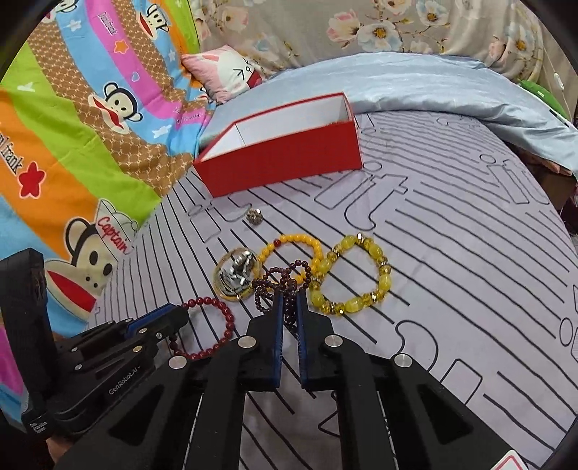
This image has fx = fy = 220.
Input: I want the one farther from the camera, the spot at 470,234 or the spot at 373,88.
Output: spot at 373,88
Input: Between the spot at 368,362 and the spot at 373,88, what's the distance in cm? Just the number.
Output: 55.4
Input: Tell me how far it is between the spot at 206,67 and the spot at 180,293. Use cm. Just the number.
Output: 102.9
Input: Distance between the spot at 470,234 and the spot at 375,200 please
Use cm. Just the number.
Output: 10.5
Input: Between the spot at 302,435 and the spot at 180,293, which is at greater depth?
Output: spot at 180,293
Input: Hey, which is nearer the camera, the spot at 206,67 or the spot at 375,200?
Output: spot at 375,200
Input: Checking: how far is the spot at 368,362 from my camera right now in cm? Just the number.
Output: 6.2
